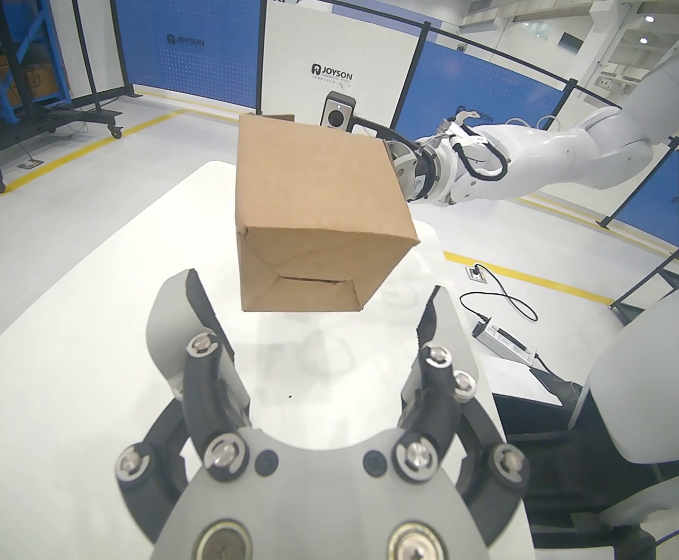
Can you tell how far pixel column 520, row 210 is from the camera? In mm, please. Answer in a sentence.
The distance from the camera to pixel column 520, row 210 is 2576 mm.
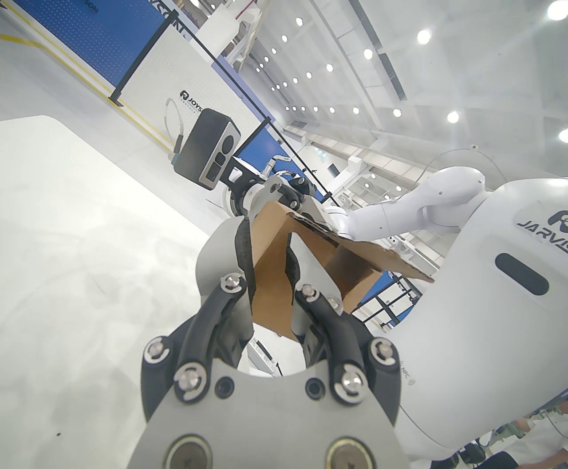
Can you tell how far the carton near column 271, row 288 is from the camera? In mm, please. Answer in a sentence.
The distance from the camera to the carton near column 271, row 288 is 149 mm.
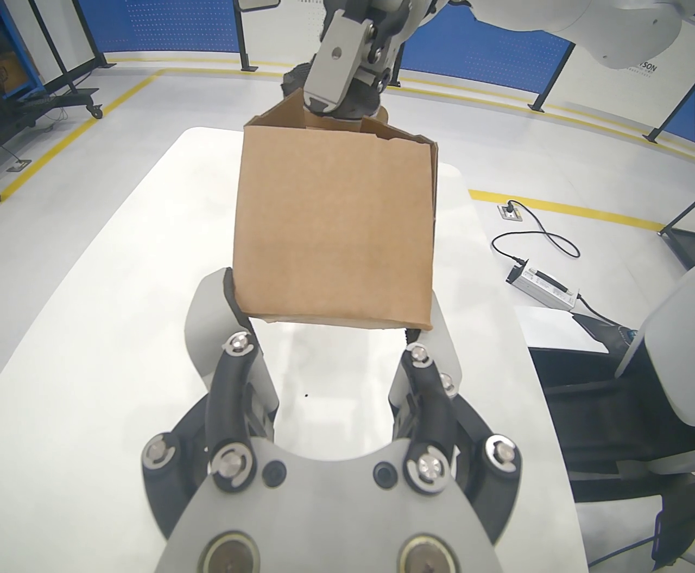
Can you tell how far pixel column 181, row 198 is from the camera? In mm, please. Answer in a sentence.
The distance from the camera to pixel column 181, row 198 is 411 mm.
